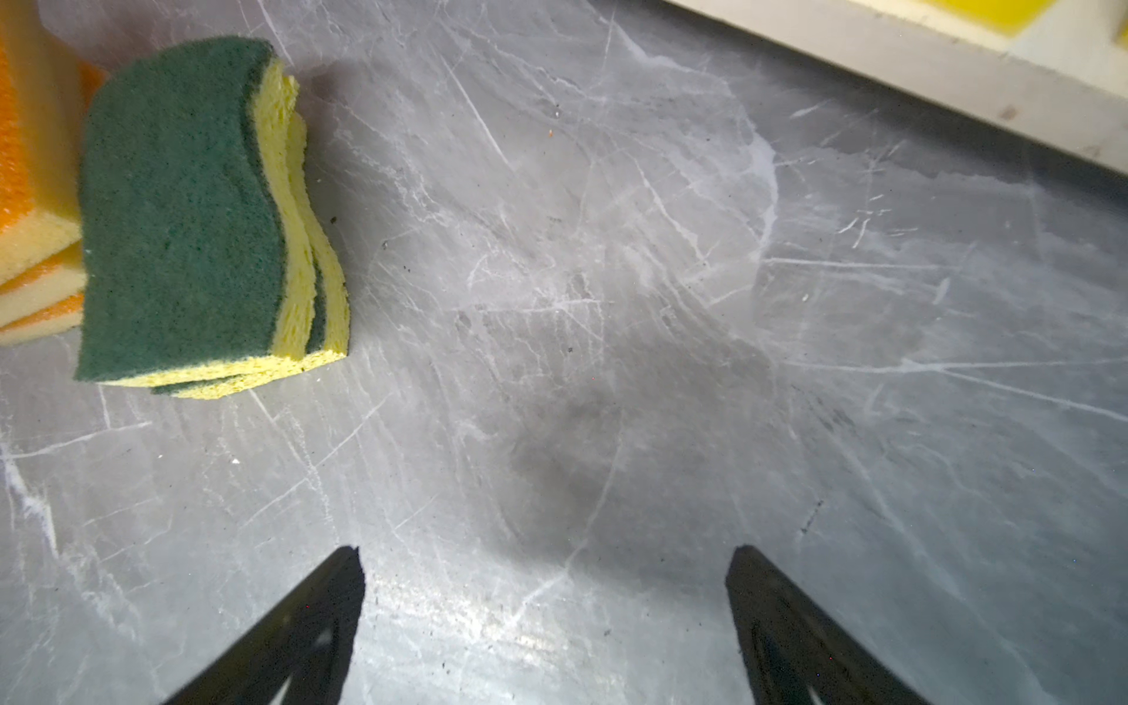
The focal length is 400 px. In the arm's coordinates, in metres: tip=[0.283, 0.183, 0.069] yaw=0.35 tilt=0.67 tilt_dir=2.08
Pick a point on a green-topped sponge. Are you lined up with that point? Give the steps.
Green-topped sponge: at (197, 253)
Spot straight below the gripper: (565, 513)
Error right in the picture ≈ -0.112 m
Error up in the picture ≈ 0.082 m
Picture right, in the arm's axes = (cos(yaw), sin(yaw)) = (cos(0.35), sin(0.35)) = (0.939, 0.343)
Picture up, in the arm's axes = (-sin(yaw), cos(yaw)) = (-0.343, 0.939)
Move = error right · picture right + error up · picture up = -0.112 · (0.939, 0.343) + 0.082 · (-0.343, 0.939) = (-0.133, 0.039) m
Goal = tip + move = (0.283, 0.183) + (-0.133, 0.039) = (0.150, 0.222) m
Distance to move = √((-0.133)² + 0.039²) = 0.139 m
Lined up (within 0.02 m)? 0.139 ≥ 0.02, so no
